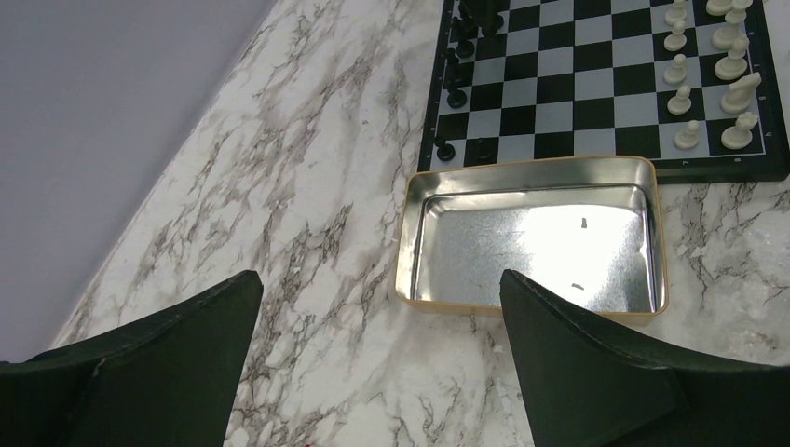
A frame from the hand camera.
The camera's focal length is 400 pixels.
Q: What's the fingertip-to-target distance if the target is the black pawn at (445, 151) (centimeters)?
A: about 26.1 centimeters
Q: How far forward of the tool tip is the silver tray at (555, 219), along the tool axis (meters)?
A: about 0.143 meters
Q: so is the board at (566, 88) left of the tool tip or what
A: nope
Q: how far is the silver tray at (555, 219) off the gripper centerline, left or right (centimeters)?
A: 14.1 centimeters to the right
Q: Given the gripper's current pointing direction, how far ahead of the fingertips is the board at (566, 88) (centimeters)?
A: about 25.1 centimeters
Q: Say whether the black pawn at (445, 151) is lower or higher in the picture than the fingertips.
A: higher
